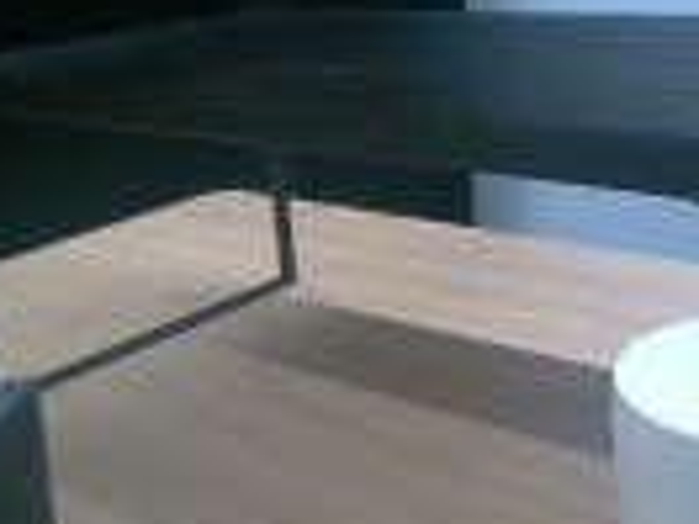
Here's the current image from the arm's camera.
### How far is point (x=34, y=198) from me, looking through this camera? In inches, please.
63.0 in, roughly.

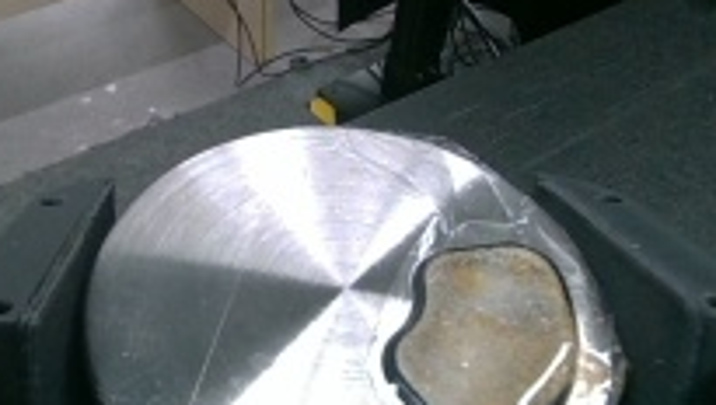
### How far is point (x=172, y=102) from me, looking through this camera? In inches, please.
75.9 in, roughly.

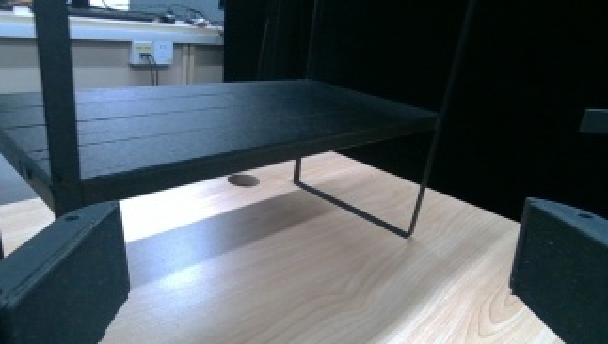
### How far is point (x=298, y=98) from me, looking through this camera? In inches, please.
20.5 in, roughly.

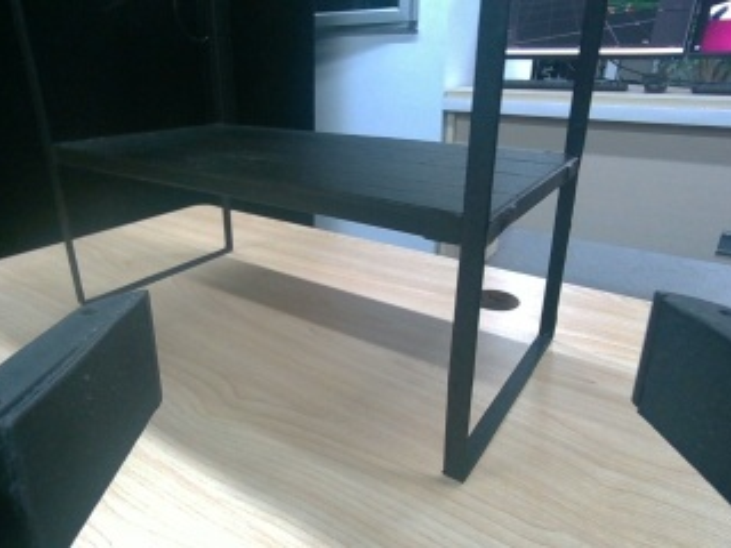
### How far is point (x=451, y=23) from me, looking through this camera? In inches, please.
61.9 in, roughly.

